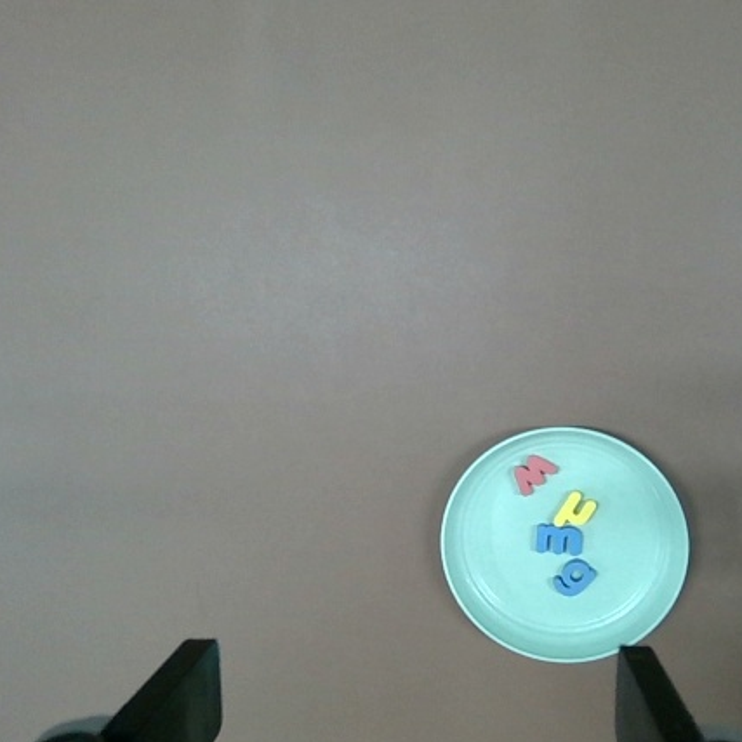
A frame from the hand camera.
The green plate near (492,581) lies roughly 0.424 m from the fingertips.
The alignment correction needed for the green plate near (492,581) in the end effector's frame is 0.035 m right and 0.109 m down.
